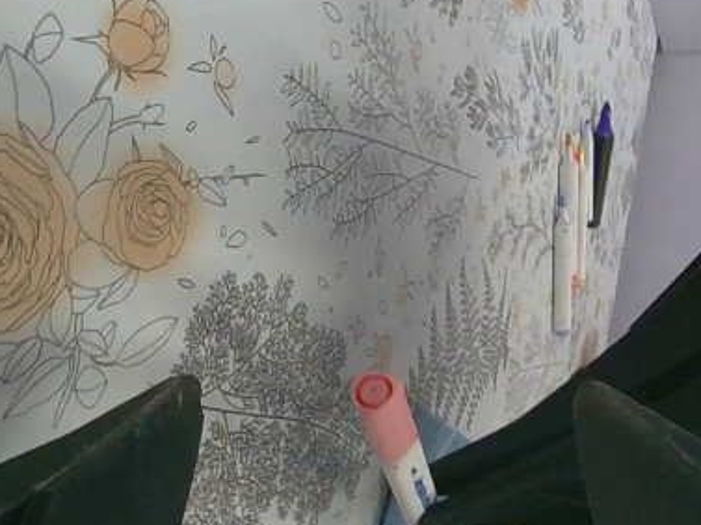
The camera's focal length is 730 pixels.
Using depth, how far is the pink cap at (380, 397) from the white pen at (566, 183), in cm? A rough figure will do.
37 centimeters
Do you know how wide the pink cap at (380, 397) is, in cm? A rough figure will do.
1 centimeter
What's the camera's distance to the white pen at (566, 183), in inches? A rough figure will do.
20 inches
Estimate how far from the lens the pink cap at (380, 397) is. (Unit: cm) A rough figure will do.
17 centimeters
